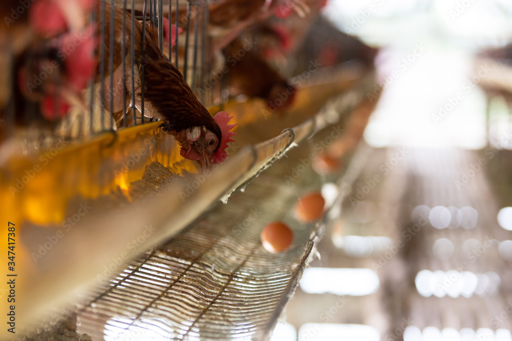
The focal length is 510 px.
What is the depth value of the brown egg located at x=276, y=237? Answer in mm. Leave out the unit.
777
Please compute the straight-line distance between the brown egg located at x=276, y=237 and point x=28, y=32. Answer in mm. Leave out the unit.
438
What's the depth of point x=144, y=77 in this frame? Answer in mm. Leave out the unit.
576
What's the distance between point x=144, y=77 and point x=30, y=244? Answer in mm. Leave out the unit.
253
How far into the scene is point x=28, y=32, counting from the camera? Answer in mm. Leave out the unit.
629
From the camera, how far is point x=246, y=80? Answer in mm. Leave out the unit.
1073
